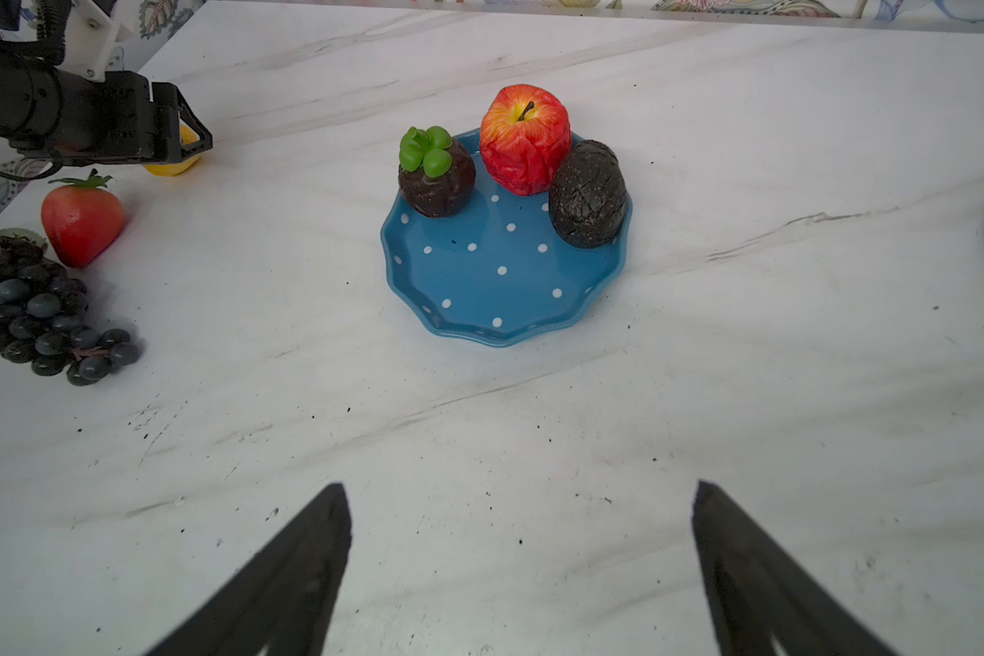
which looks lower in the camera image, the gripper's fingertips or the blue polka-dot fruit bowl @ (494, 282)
the gripper's fingertips

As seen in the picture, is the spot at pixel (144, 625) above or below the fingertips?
below

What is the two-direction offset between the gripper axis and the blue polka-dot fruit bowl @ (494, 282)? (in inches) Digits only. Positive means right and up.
(-0.9, -2.3)

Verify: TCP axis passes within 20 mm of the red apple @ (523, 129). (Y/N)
N

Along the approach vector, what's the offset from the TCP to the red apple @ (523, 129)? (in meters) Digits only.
0.251

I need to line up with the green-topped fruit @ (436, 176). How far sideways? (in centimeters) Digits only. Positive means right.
-6.5

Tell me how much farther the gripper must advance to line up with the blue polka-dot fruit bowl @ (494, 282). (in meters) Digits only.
0.223

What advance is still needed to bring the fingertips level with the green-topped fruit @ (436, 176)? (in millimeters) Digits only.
248

